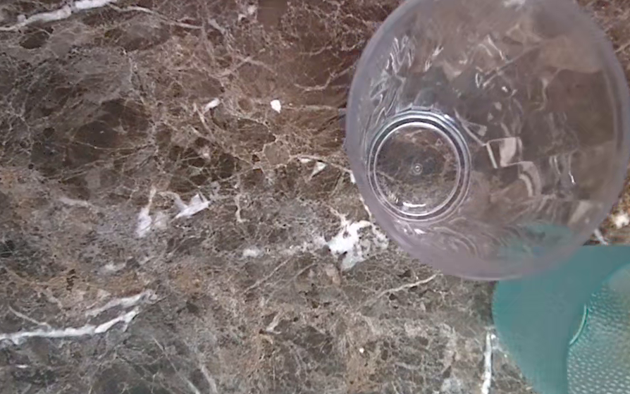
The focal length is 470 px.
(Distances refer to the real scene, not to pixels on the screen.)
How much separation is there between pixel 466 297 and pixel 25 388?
10.05 inches

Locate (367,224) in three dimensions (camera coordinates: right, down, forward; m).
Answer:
(0.031, 0.015, 0.273)

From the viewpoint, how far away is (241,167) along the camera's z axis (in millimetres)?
279

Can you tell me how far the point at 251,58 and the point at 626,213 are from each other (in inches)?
9.26

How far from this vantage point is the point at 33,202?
0.937ft

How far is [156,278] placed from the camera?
279 millimetres

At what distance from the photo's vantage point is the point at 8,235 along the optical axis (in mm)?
286

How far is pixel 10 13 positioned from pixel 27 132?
0.213ft

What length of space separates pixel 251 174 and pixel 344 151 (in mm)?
55

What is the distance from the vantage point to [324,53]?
278mm

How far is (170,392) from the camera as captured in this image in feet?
0.906

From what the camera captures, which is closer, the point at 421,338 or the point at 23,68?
the point at 421,338

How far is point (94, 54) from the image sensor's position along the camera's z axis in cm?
28.7

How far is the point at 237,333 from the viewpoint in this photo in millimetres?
275

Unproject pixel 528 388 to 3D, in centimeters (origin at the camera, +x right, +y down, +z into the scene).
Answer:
(12.4, 10.4, 26.3)

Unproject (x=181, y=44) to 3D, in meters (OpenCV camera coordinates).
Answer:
(-0.076, -0.083, 0.284)

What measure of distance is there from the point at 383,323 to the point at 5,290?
216 mm

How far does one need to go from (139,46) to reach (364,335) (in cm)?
20.3

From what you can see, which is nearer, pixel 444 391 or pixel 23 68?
pixel 444 391

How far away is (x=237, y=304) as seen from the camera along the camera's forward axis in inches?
10.86
